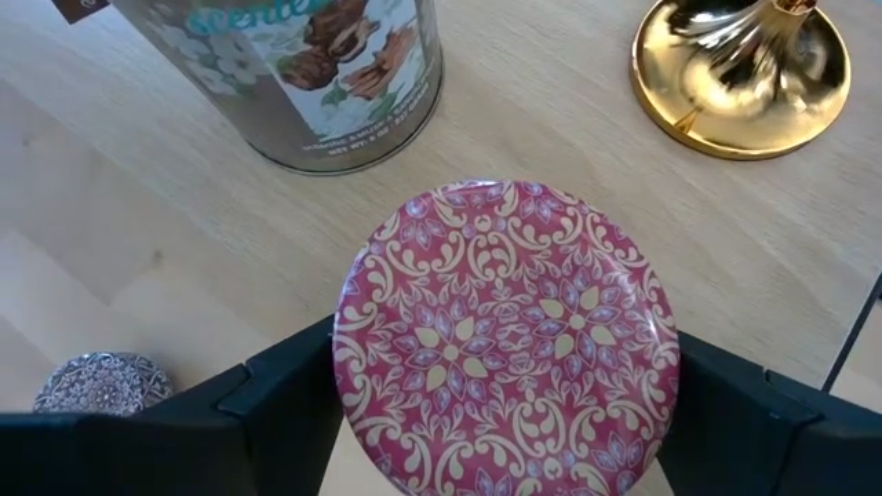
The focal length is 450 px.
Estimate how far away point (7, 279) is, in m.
0.31
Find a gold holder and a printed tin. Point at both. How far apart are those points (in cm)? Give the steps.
Gold holder: pixel (736, 69), depth ≈ 14.2 cm
Printed tin: pixel (317, 69), depth ≈ 10.5 cm
Difference in the image plane ≈ 12.5 cm
Depth difference = 14.2 − 10.5 = 3.7 cm
Distance = √(difference in the image plane² + depth difference²) = √(12.5² + 3.7²) = 13.0 cm
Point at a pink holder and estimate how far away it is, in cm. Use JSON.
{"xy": [509, 338], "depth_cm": 7.8}
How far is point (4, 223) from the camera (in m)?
0.32
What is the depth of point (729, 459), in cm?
6.9
